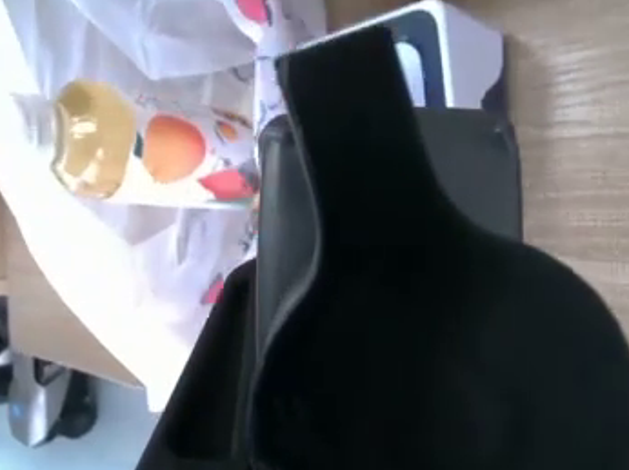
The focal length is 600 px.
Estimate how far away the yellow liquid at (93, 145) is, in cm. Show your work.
True span ~ 6.3 cm
Edge pixels: (90, 197), (97, 84)
Span in the image = sqrt((97 - 90)**2 + (197 - 84)**2) = 113 px
Distance = focal length * true span / span in the image = 600 * 6.3 / 113 = 33.5 cm
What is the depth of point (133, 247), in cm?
47.2
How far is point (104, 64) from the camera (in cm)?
42.6
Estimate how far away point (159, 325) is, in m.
0.431
